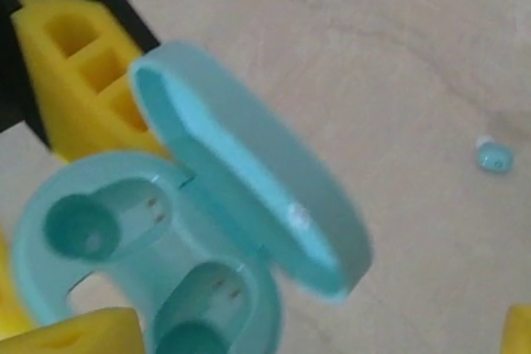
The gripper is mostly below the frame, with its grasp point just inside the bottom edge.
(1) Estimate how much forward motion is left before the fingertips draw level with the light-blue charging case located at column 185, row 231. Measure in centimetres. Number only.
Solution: 3.2
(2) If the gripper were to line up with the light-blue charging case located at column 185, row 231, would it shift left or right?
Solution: left
